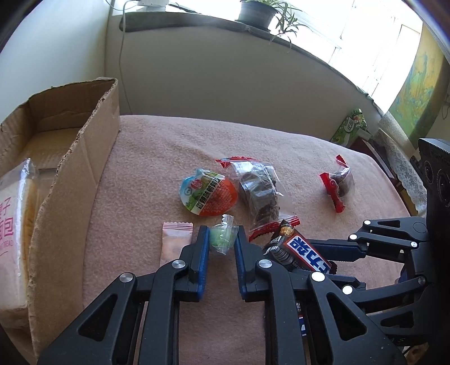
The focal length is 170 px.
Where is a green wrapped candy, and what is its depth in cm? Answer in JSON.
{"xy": [222, 239], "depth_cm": 10.8}
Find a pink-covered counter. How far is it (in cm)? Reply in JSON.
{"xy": [157, 157], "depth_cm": 16.1}
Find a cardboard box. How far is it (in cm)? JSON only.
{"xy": [75, 168], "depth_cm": 7.4}
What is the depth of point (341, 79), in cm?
55.4
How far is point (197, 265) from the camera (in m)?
0.08
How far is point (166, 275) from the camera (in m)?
0.07
